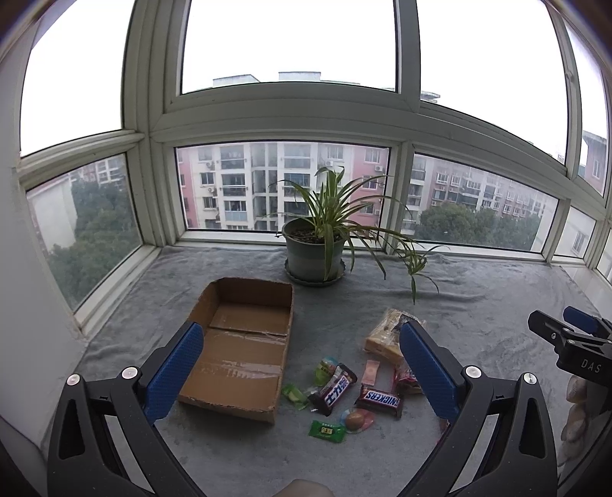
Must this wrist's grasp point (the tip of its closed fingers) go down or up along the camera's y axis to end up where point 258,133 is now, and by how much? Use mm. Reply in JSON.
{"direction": "up", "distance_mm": 342}

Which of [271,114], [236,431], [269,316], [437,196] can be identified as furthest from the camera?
[437,196]

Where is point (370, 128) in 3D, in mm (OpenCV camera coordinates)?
(164, -299, 487)

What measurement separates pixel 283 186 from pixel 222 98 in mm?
302

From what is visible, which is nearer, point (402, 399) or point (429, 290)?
point (402, 399)

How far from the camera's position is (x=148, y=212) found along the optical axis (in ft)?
1.96

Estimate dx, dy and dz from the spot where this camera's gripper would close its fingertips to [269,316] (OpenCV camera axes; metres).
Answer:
(-0.062, 0.086, 0.310)

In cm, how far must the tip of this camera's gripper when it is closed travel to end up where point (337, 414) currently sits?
24.9

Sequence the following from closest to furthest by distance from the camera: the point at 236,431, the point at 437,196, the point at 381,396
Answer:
the point at 236,431 < the point at 381,396 < the point at 437,196

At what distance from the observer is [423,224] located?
2.213 ft

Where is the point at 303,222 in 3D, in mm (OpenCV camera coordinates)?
(5, -79, 584)

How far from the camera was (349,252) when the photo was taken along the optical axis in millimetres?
670

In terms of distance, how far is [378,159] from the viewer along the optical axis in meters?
0.58

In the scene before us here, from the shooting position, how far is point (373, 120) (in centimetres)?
47.4

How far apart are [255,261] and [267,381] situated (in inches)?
13.88

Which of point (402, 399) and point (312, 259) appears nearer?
point (402, 399)

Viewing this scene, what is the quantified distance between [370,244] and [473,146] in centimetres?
43.7

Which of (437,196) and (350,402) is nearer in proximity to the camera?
(350,402)

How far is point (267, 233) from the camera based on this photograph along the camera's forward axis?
71.7 cm

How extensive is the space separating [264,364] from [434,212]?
2.112 ft

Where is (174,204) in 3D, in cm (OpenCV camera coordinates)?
(-39.4, -15.4, 64.6)

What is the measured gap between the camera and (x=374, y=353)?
372 mm

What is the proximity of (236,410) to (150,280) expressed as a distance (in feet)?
1.47

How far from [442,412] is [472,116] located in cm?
76.8

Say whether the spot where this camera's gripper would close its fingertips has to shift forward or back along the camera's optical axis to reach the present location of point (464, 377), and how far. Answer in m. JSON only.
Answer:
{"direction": "back", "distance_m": 0.070}

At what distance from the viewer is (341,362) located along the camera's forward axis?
0.36 m

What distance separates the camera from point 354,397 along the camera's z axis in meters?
0.30
